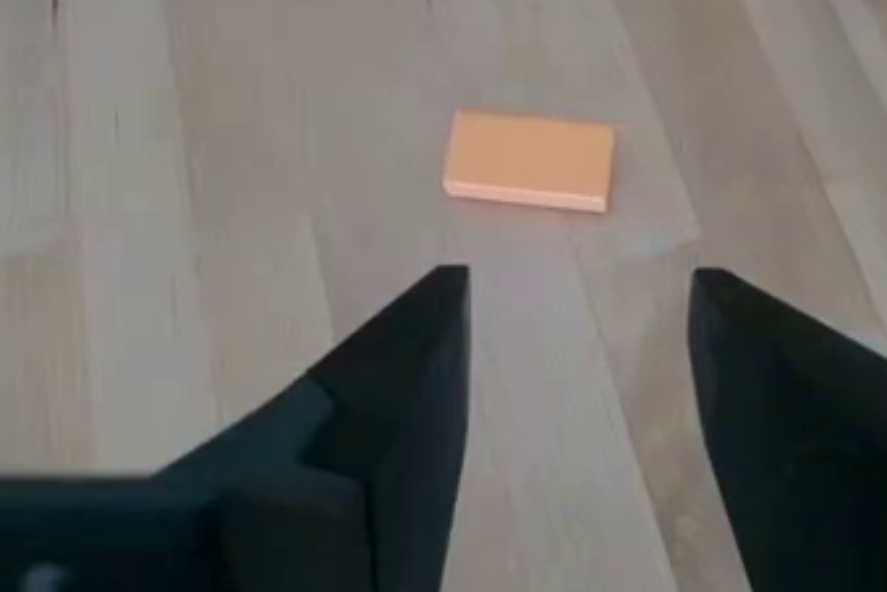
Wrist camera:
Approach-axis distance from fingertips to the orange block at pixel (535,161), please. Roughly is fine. Along the gripper's pointing direction, the orange block at pixel (535,161) lies ahead of the fingertips by 20 centimetres.
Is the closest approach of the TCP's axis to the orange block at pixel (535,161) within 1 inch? No.
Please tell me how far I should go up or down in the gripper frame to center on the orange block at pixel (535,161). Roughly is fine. In gripper coordinates, the vertical correction needed to align with the orange block at pixel (535,161) is 5 centimetres down.
